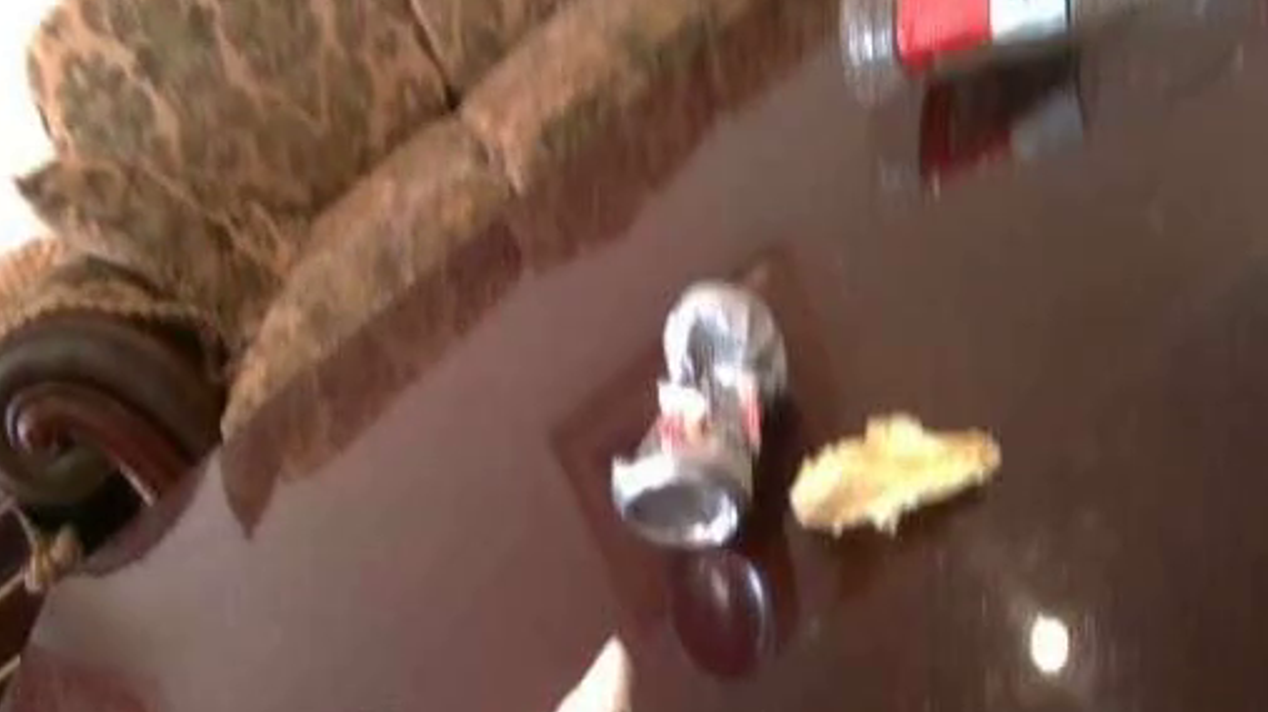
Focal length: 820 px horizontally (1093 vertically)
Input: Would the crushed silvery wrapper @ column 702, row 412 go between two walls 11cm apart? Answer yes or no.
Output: Yes.
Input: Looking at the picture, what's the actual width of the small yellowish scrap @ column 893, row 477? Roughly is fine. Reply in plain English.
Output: 4cm, roughly.
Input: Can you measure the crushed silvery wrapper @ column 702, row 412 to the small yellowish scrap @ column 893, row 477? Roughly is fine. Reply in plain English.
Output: About 8cm apart.
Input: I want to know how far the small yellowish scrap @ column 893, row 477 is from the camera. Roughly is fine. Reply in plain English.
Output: Looks like 30cm.
